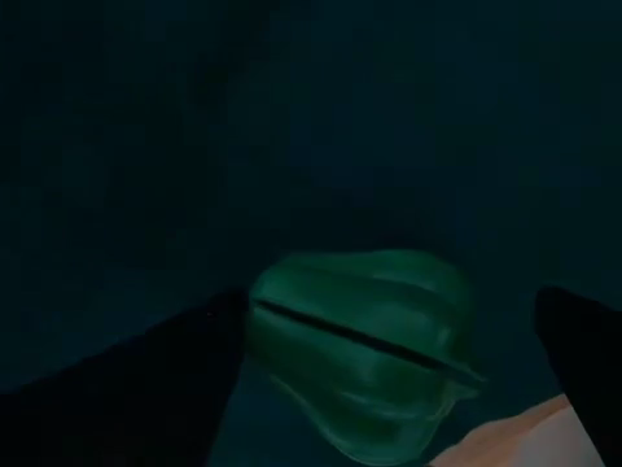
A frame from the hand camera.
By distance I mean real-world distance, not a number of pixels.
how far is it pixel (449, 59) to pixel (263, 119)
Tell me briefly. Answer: Looks like 43 mm.
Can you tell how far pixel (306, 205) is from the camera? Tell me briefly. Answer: Around 103 mm.
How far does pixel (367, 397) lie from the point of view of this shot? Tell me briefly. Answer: The camera is 86 mm from pixel (367, 397).
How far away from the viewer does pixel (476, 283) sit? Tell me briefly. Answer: About 110 mm from the camera.
